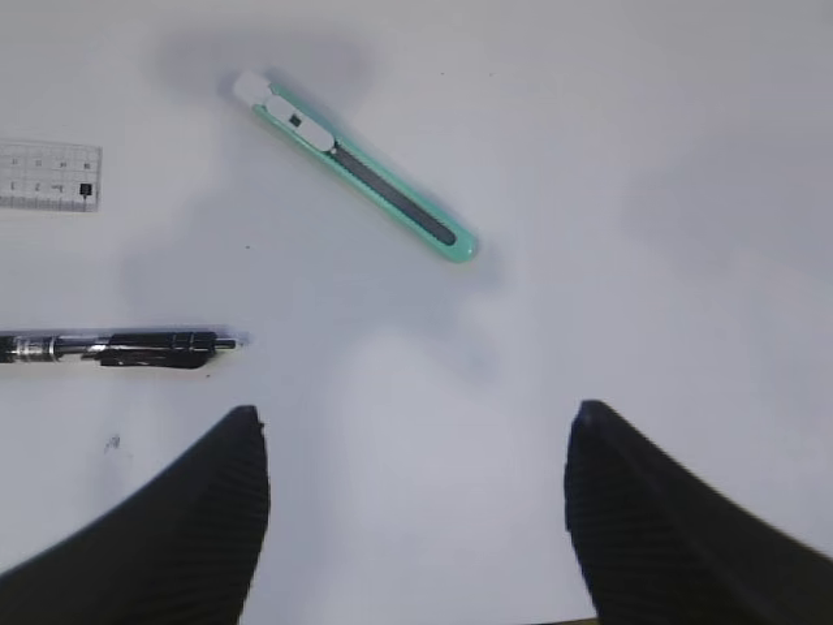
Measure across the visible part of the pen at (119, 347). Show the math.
Actual size ≈ 1.4 cm
Edges: (119, 333), (119, 366)
Size in the image = 366 - 333 = 33 px
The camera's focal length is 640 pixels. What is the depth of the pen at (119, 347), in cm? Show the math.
Distance from the camera = focal length * actual size / size in the image = 640 * 1.4 / 33 = 27.2 cm
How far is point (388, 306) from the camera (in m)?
0.288
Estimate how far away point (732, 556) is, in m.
0.071
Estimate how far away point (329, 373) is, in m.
0.286
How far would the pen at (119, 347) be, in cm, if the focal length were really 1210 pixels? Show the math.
Distance from the camera = focal length * actual size / size in the image = 1210 * 1.4 / 33 = 51.3 cm
